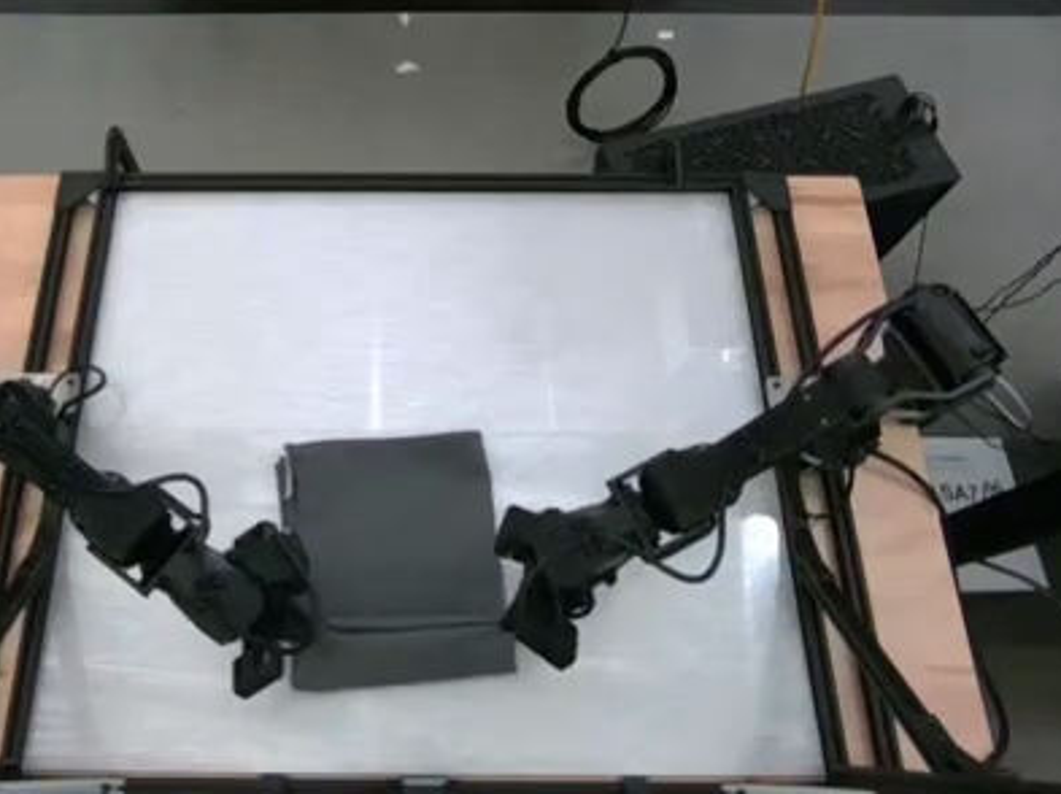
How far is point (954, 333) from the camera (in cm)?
65.6
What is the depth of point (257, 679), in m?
0.787
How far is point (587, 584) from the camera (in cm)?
82.1
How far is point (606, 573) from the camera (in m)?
0.812
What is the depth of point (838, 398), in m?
0.667
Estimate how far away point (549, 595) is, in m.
0.846
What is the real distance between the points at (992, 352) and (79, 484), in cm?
73.4
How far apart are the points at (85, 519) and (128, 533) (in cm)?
4.1
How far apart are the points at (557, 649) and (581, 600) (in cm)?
7.1
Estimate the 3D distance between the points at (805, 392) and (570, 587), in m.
0.293
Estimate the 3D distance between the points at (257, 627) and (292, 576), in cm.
8.0
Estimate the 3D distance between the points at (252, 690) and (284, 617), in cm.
7.9
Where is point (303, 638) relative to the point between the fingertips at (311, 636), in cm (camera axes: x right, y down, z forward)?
-0.7, -0.3, -1.4
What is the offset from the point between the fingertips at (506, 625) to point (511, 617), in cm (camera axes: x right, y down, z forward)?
0.3, -1.6, -2.0
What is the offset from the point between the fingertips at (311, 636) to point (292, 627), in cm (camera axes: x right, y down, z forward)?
-1.5, -2.4, -4.0
